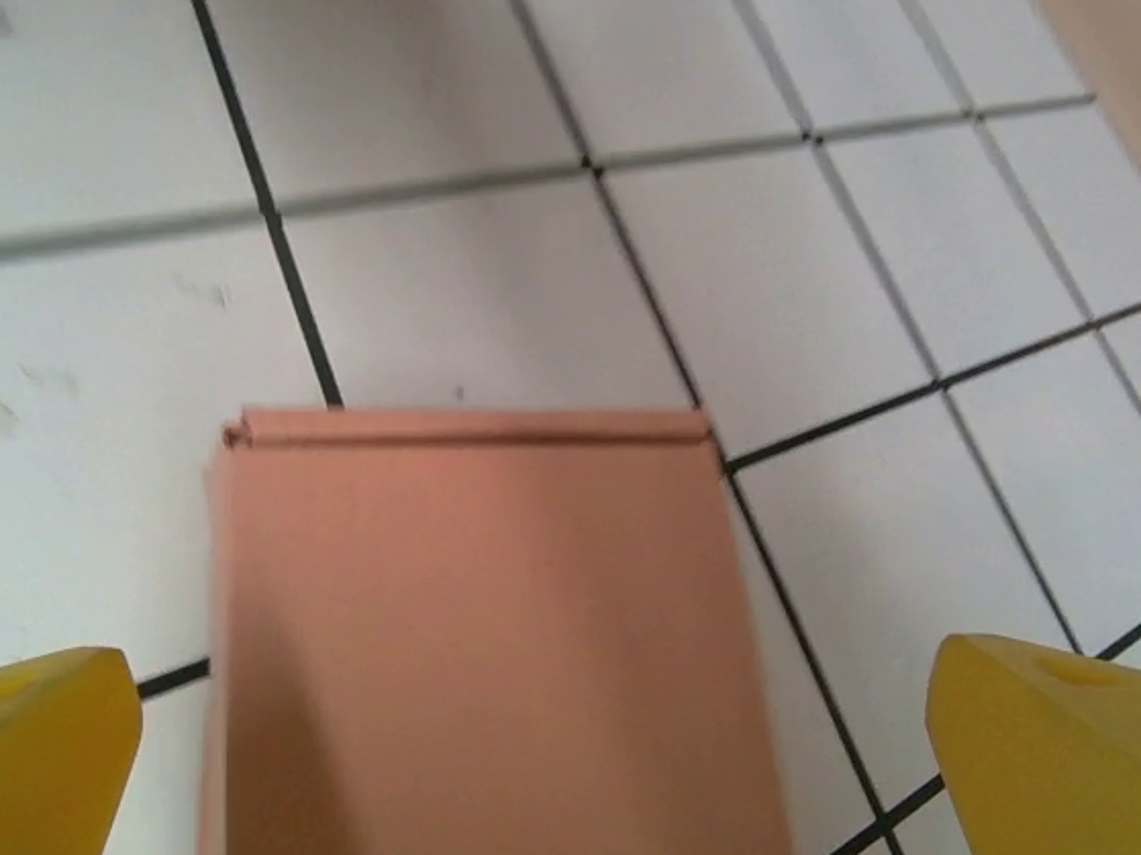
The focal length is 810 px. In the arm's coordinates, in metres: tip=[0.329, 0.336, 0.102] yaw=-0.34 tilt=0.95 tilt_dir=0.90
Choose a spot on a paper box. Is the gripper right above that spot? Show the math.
Paper box: at (482, 647)
Going straight down, the gripper lands at: (404, 704)
Offset right in the image ≈ 0.013 m
Offset up in the image ≈ 0.010 m
Image right, in the arm's axes = (cos(yaw), sin(yaw)) = (cos(-0.34), sin(-0.34)) = (0.943, -0.333)
Image up, in the arm's axes = (-sin(yaw), cos(yaw)) = (0.333, 0.943)
Move = offset right × image right + offset up × image up = 0.013 × (0.943, -0.333) + 0.010 × (0.333, 0.943) = (0.016, 0.005) m
New position = tip + move = (0.329, 0.336) + (0.016, 0.005) = (0.345, 0.341) m
Distance to move = √(0.016² + 0.005²) = 0.017 m
Lined up (within 0.02 m)? 0.017 < 0.02, so yes
